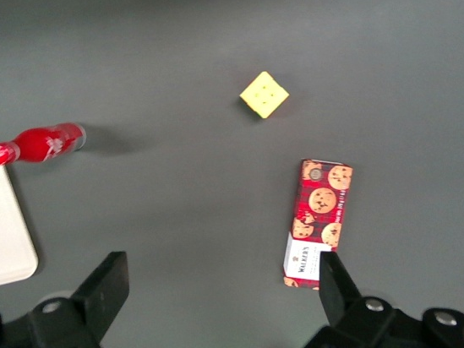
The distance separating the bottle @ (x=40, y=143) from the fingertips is 0.43 m.
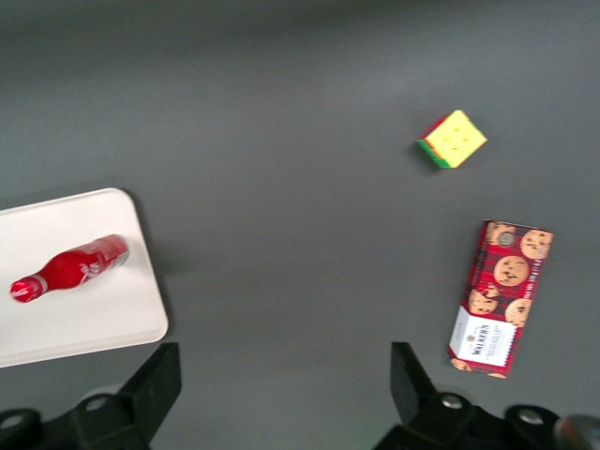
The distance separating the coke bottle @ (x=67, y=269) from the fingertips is 0.44 m.
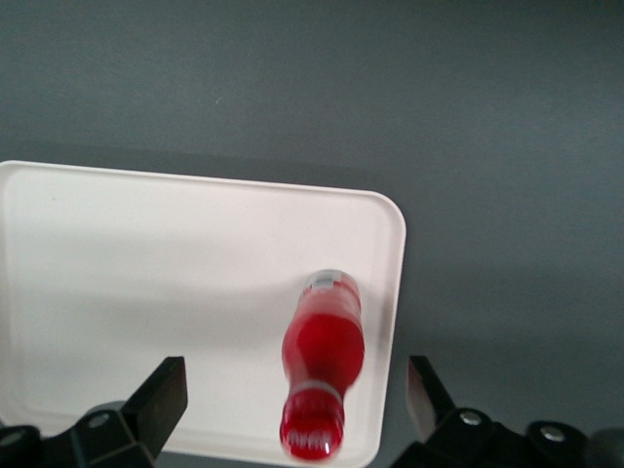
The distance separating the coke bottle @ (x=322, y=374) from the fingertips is 0.05 m.
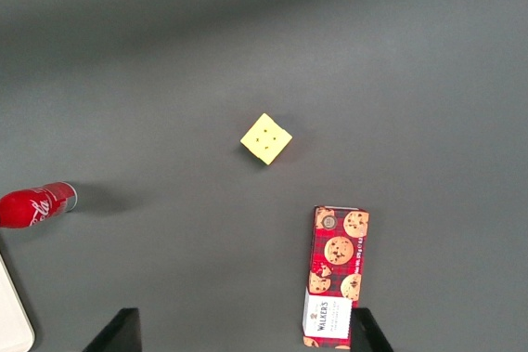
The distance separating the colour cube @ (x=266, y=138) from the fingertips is 0.41 m.
